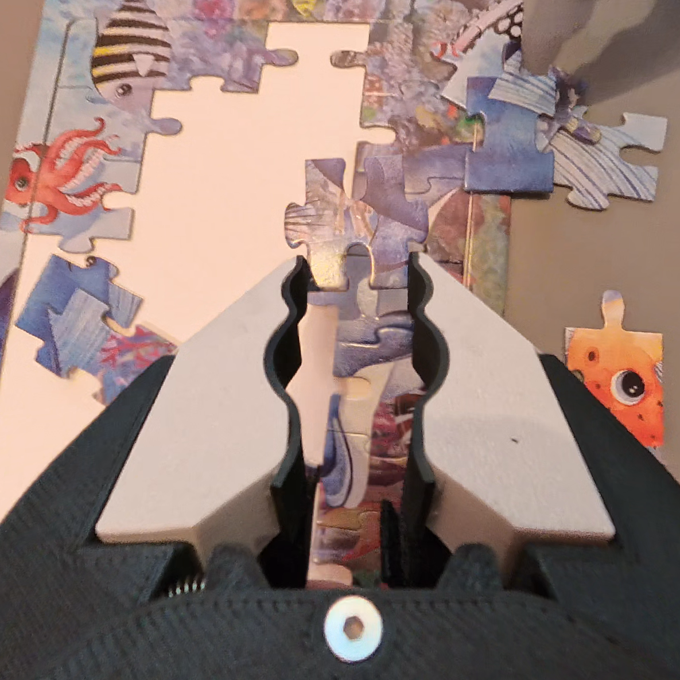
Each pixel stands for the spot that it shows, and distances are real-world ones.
dist point column 143, row 194 to point column 652, row 119?

It comes to 20.9 cm.

What is the depth value of point column 510, row 436?

It's 7.6 cm away.

Checking: how far is point column 497, row 299 from my camera right now?

I'd estimate 17.4 cm.

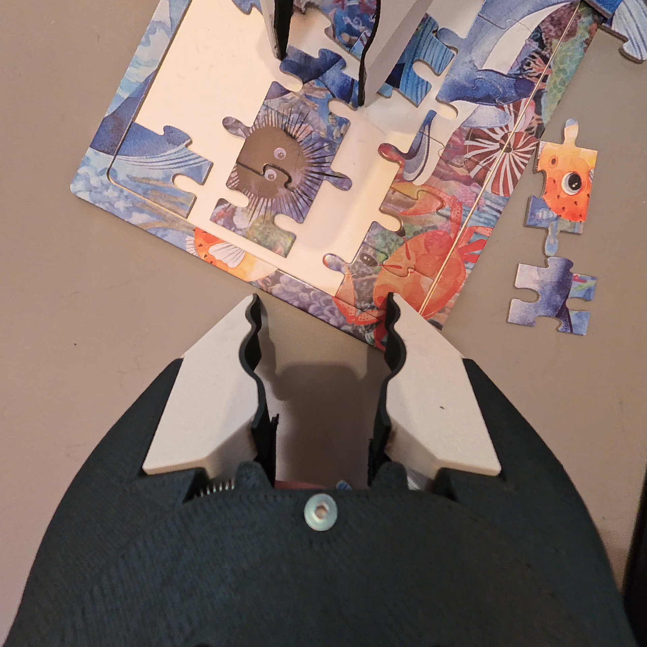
dist point column 217, row 127 to point column 215, row 440?

It comes to 16.3 cm.

What is the depth value of point column 215, row 440?

It's 6.5 cm away.

Checking: how far is point column 597, row 258 from my camera right now?

I'd estimate 15.7 cm.

